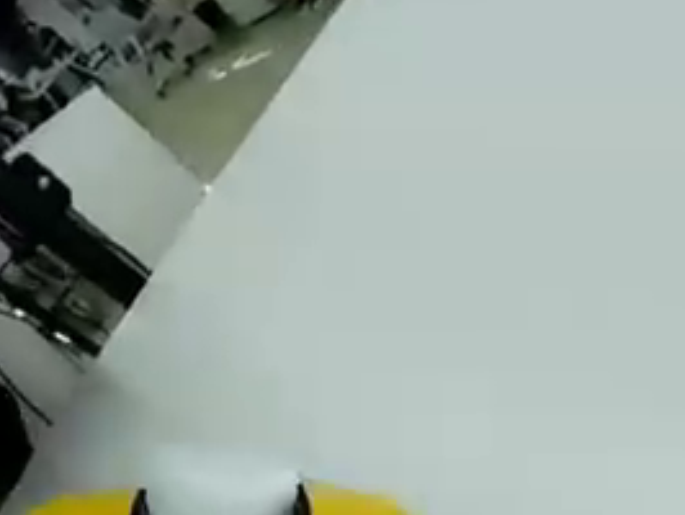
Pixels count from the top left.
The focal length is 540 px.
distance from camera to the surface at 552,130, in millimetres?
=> It's roughly 280 millimetres from the lens.
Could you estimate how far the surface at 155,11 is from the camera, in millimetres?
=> Its depth is about 4223 millimetres.
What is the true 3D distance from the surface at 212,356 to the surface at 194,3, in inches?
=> 184.3 inches or so.
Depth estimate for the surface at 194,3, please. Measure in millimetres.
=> Looks like 4251 millimetres.
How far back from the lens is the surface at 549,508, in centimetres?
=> The camera is 16.5 centimetres from the surface at 549,508.
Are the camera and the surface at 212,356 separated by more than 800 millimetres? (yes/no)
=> no
